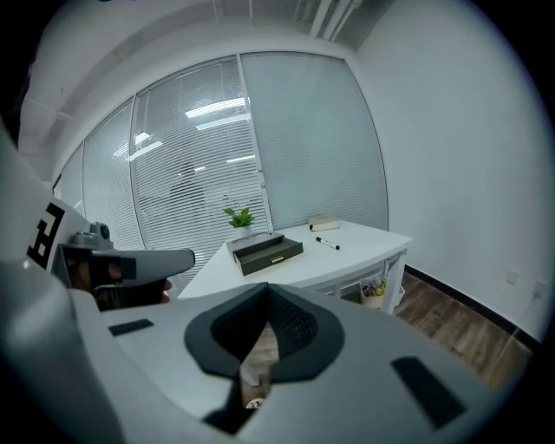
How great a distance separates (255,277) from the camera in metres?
0.360

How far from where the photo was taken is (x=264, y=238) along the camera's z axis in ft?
1.970

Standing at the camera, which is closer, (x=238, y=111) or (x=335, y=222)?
(x=335, y=222)

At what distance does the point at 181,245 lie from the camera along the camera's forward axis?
85.9 centimetres

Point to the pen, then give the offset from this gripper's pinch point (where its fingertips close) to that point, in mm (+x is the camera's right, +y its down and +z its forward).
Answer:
(326, 243), offset (215, 39, 395)

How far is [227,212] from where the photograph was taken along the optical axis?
27.72 inches

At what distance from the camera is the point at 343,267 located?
32.6 centimetres

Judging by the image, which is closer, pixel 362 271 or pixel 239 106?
pixel 362 271

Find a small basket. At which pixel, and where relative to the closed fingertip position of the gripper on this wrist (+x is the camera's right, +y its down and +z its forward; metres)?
(378, 293), offset (0.859, 0.548, 0.717)

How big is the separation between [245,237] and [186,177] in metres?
0.625

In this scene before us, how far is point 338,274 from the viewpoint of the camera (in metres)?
0.325

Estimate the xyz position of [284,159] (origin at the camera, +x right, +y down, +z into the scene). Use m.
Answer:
(0.064, -0.430, 0.863)

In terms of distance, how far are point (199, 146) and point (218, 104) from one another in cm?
37.0

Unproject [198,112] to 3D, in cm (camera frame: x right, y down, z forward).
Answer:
(-58.0, -82.1, 73.5)

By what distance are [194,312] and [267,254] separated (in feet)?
1.192

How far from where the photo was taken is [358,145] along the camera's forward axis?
89.9 cm

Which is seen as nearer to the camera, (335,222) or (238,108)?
(335,222)

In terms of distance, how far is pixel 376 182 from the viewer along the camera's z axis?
3.144ft

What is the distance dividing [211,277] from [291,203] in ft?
2.261

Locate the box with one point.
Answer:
(265, 251)
